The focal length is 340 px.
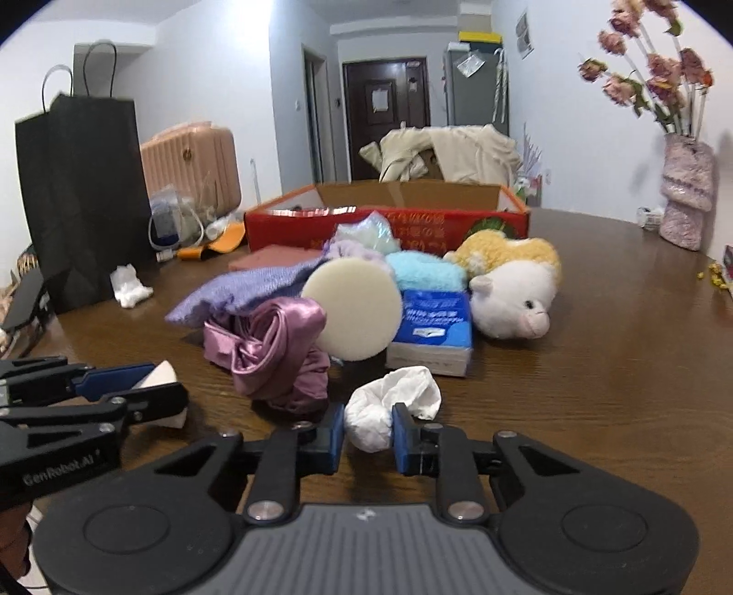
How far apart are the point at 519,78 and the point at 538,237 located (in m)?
2.335

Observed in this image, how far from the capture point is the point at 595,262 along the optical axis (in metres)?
0.377

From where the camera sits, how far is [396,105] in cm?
385.8

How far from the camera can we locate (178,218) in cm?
56.3

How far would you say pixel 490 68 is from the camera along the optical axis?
2137mm

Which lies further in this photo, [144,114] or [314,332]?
[144,114]

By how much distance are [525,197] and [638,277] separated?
1701mm

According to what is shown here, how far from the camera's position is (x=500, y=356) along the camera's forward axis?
0.740 feet

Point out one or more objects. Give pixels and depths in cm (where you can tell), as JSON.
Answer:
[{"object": "shiny mauve satin cloth", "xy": [270, 353], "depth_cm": 15.2}, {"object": "blue tissue pack", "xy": [433, 327], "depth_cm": 21.3}, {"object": "black paper bag", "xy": [78, 197]}, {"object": "crumpled white tissue", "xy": [386, 406]}, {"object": "round cream sponge", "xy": [353, 309], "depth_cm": 18.5}, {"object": "open red cardboard box", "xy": [428, 230], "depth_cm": 33.5}]

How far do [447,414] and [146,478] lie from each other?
6.17 inches

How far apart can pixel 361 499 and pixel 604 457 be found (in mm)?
129

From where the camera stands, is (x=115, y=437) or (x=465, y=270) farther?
(x=465, y=270)

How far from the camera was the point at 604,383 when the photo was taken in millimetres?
189

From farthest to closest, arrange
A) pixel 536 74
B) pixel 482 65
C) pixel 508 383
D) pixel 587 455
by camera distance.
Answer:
pixel 482 65 > pixel 536 74 > pixel 508 383 > pixel 587 455

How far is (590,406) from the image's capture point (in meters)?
0.174

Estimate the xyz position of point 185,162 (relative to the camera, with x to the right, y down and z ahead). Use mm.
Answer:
(-382, -350, 573)

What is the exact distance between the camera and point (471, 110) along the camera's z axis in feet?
7.899

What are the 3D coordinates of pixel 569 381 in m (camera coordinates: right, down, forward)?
(0.132, 0.034, 0.195)
